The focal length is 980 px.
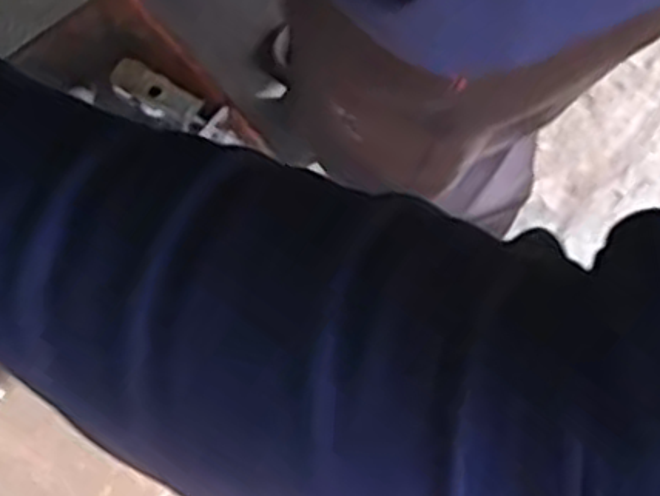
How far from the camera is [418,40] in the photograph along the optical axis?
445 mm

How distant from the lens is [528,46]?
0.45 metres

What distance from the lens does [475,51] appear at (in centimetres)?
44.9

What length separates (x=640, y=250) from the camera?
6.97 inches

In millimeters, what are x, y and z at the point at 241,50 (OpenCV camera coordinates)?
(-120, -268, 1319)

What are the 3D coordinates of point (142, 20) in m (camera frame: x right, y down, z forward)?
(-0.171, -0.208, 0.883)

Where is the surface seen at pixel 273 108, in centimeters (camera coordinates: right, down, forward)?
(-7.7, -18.9, 132.4)

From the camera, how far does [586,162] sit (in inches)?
53.19

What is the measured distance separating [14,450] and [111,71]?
33.3 cm

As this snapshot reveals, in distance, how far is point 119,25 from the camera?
2.876 feet

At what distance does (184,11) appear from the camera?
129.6cm

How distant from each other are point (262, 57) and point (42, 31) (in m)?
0.51

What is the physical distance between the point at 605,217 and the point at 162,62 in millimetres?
706

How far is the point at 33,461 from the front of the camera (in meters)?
0.78

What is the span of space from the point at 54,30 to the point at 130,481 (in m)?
0.40

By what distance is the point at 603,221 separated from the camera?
4.369ft
